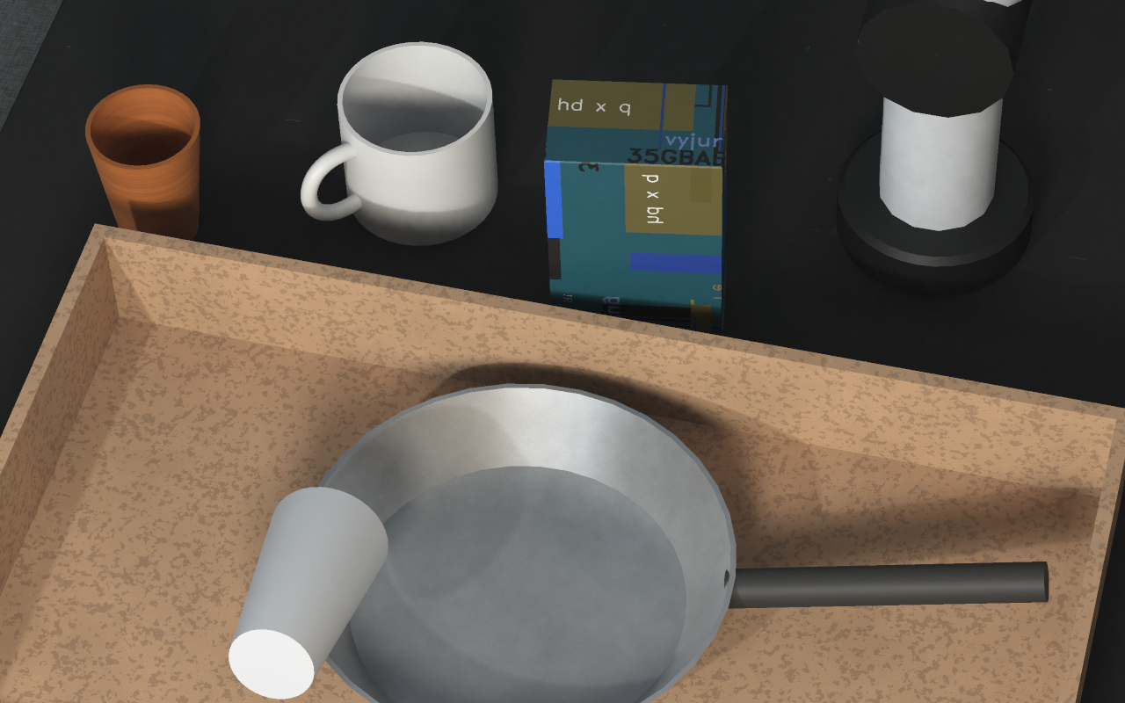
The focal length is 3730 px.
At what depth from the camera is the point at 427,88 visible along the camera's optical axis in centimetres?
224.4

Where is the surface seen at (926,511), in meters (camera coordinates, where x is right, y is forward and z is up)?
(0.204, 2.084, -0.090)

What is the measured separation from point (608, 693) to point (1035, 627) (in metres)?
0.24

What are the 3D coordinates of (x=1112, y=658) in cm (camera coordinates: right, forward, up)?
(29.8, 202.2, -16.7)

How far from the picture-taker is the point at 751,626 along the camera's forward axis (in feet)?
6.69

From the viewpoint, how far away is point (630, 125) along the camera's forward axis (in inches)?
80.32

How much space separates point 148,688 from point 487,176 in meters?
0.39

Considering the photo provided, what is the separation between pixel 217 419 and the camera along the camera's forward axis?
2139 millimetres

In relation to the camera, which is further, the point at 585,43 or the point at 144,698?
the point at 585,43

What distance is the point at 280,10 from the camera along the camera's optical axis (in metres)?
2.35

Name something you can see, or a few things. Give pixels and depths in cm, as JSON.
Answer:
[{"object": "cup", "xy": [148, 158], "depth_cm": 222.6}, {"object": "pan", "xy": [571, 555], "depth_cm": 206.7}]

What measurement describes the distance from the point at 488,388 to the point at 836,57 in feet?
1.20

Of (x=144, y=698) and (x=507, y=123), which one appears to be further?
(x=507, y=123)

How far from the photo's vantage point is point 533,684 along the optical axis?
6.606 ft

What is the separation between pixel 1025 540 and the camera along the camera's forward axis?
81.47 inches

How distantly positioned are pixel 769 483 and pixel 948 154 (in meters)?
0.21

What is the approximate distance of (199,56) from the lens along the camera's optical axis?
2.33m

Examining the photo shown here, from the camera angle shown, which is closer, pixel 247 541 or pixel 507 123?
pixel 247 541
